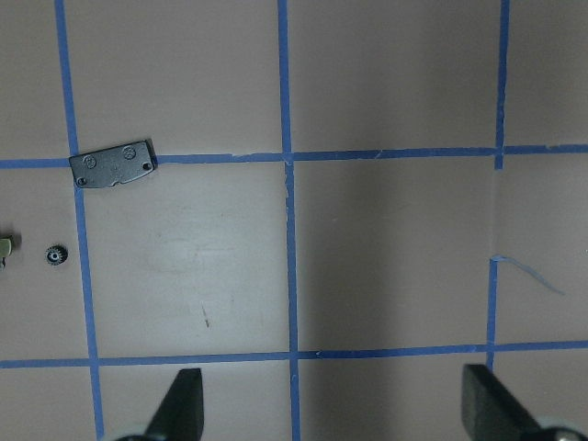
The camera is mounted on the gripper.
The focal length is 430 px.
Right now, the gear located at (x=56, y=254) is 43.6 cm from the gripper tips.
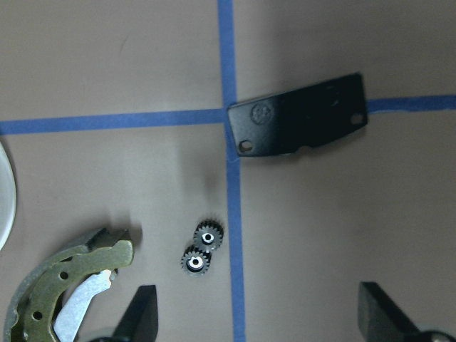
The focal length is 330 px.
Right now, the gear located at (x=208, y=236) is 8.8 cm from the gripper tips.
